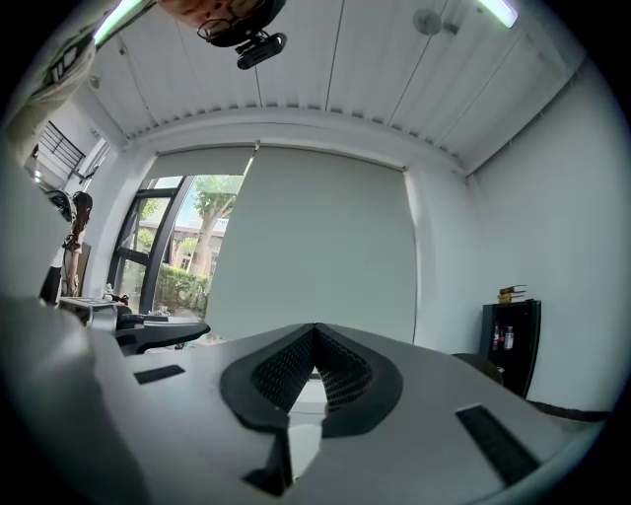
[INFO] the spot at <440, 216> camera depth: 1.18 meters
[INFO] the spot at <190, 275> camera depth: 1.19 meters
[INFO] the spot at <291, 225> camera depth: 1.22 meters
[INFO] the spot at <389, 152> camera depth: 1.44 meters
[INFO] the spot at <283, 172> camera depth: 1.37 meters
